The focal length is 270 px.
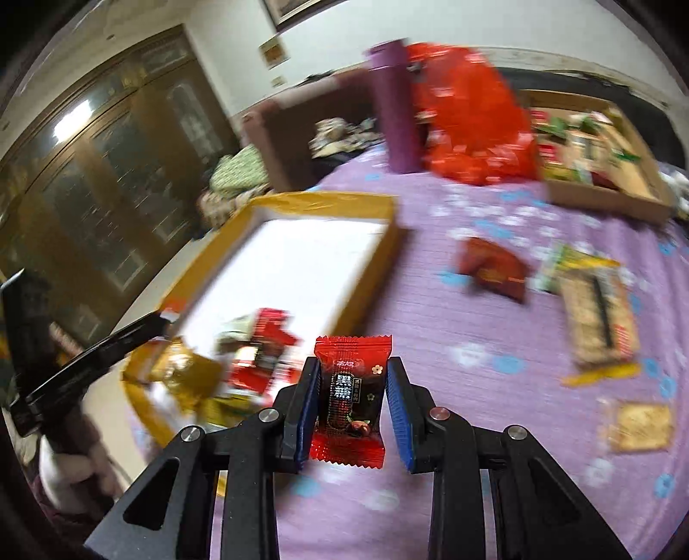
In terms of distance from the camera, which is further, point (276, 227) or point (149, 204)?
point (149, 204)

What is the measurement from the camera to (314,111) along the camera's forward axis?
1162 millimetres

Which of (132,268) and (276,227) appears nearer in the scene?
(276,227)

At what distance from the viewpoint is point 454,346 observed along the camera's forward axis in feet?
0.616

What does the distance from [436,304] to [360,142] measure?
1.291 m

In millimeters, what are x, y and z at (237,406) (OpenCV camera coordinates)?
(-84, 81, 171)

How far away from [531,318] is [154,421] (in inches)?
14.03

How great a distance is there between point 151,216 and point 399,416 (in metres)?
3.143

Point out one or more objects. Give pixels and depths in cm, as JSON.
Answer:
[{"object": "red wrapped candy", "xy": [350, 399], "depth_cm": 10.9}, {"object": "purple cloth", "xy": [452, 310], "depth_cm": 20.8}]

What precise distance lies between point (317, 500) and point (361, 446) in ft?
0.278

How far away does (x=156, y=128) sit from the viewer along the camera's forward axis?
1805 mm

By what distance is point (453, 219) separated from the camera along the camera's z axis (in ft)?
0.910

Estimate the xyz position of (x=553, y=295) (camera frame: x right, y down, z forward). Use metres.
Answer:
(0.176, -0.001, 0.181)

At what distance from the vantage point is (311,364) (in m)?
0.109

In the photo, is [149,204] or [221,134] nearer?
[149,204]

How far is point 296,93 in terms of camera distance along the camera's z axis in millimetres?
1048

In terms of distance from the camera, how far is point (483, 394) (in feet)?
0.516

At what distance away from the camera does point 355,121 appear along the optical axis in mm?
1375
